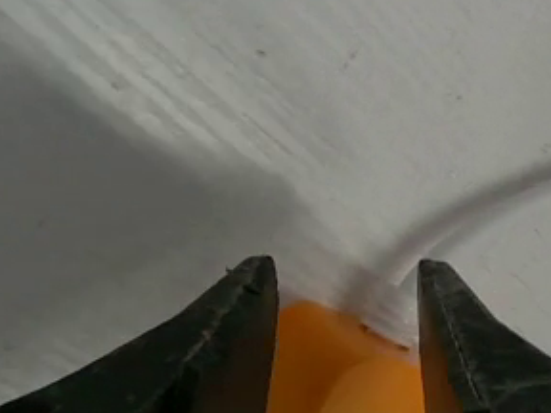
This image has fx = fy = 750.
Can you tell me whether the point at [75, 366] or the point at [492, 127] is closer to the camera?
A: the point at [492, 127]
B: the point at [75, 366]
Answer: B
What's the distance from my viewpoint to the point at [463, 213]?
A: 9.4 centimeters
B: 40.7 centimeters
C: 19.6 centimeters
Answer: C
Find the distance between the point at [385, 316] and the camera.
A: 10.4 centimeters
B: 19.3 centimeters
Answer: B
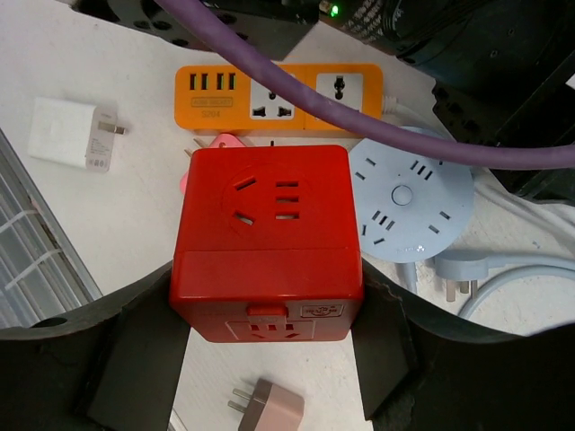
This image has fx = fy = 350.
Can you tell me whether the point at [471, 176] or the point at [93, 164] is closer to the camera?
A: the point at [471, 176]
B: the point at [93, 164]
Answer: A
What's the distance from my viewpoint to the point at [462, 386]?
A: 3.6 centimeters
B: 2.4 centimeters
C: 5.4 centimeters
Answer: C
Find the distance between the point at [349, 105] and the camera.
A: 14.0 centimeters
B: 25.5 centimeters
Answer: B
